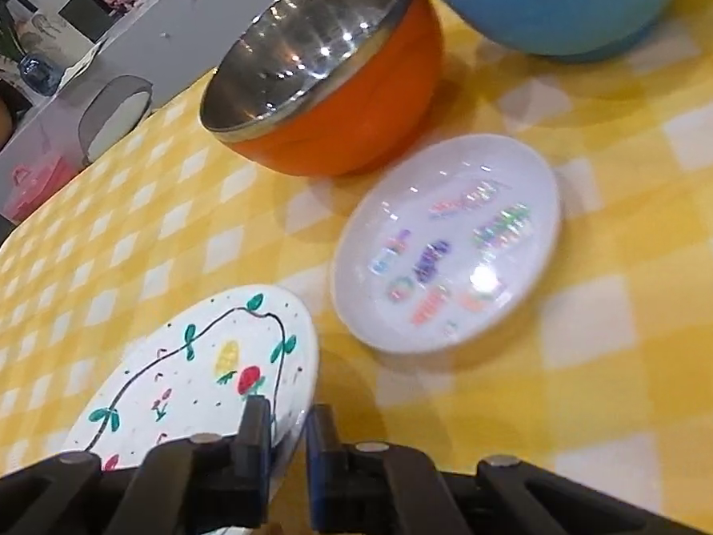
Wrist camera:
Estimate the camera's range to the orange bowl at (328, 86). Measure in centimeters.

21.8 centimeters, roughly.

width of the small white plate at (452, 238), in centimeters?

Close to 9.4 centimeters.

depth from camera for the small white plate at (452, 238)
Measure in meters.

It's 0.217 meters away.

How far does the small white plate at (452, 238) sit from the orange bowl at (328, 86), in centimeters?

Looks like 7.3 centimeters.

